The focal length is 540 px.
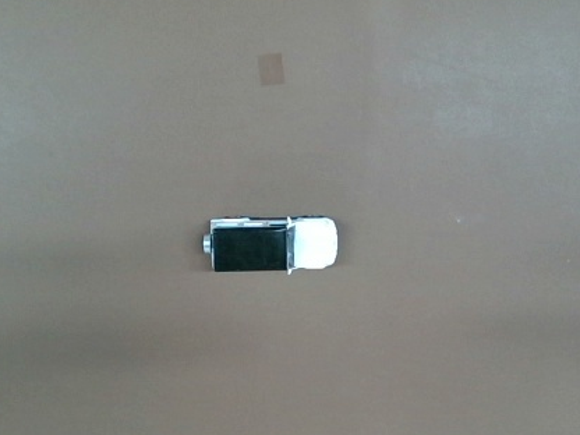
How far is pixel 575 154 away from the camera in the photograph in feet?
1.82

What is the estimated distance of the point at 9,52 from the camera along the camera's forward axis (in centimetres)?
53.3

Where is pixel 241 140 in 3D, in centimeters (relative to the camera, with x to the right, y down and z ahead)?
(-4.8, -7.7, 54.8)

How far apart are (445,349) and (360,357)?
94 mm

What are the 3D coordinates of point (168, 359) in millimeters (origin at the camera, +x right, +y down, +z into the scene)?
(-131, 153, 575)

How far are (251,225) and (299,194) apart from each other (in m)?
0.06

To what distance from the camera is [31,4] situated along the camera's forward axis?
528mm

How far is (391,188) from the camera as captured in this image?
55.8 centimetres

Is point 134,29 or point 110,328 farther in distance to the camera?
point 110,328

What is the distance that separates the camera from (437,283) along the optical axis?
57.1cm

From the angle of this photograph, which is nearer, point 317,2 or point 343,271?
point 317,2

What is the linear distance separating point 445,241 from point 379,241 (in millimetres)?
69

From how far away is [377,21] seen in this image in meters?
0.54

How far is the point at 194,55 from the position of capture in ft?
1.76

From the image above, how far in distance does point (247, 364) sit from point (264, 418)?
0.07 meters

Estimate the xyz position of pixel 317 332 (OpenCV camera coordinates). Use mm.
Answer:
(29, 124, 575)

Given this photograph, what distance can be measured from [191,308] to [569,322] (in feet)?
1.35

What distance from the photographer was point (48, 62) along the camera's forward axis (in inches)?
21.05

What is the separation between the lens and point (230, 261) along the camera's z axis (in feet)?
1.75

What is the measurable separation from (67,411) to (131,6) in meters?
0.43
